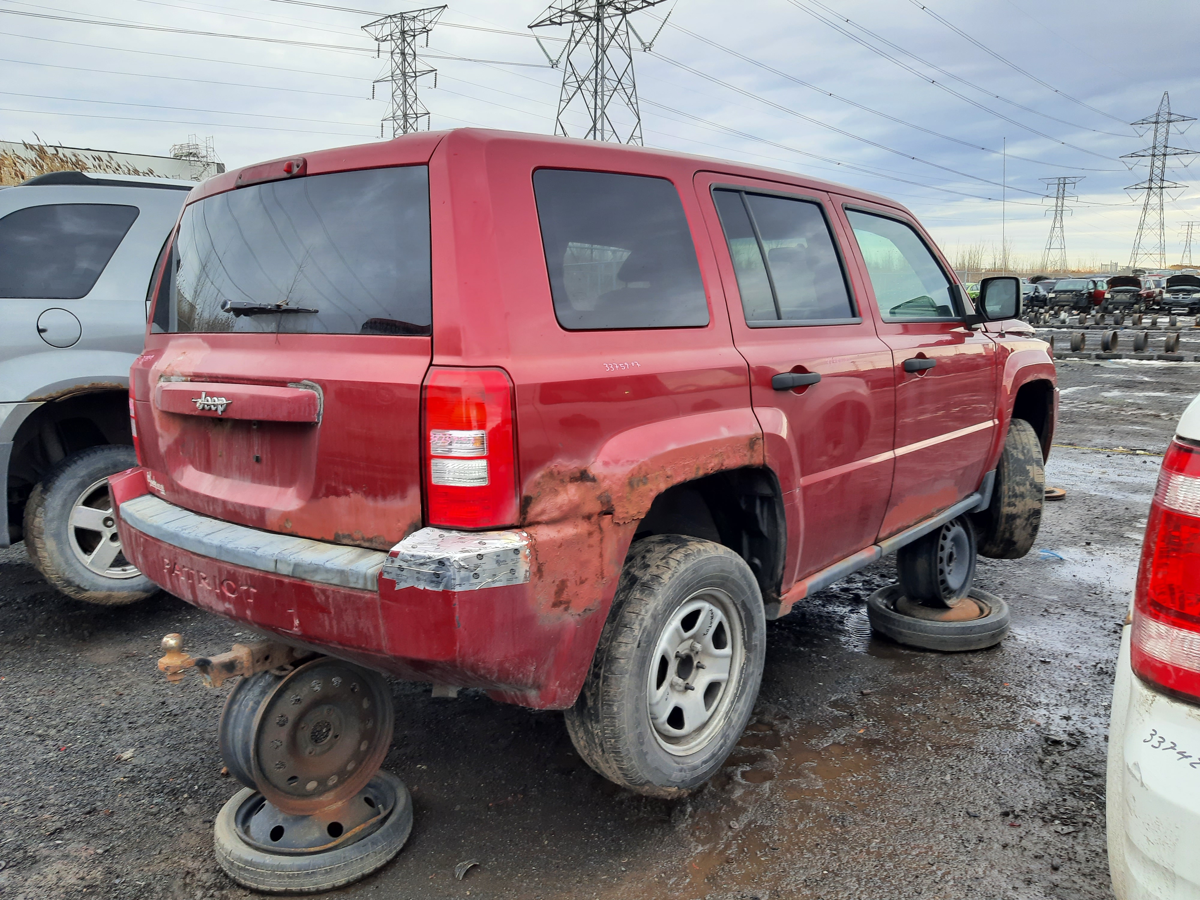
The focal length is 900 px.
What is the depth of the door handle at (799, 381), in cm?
264.4
